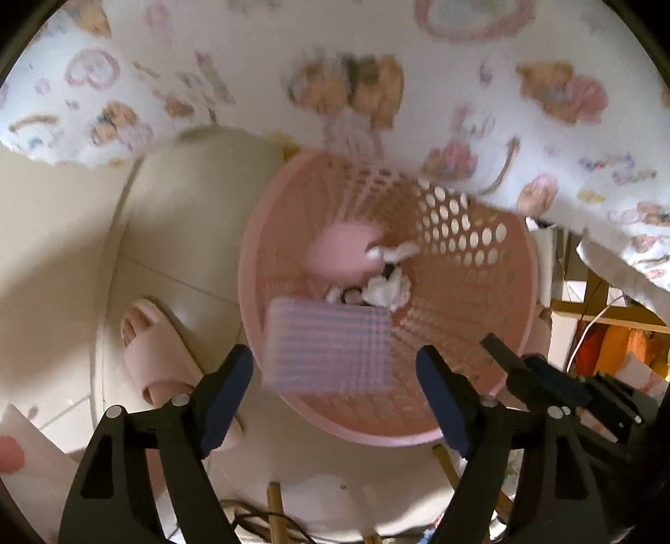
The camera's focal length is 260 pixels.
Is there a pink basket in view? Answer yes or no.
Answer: Yes
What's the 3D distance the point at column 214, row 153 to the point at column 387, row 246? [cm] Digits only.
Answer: 29.8
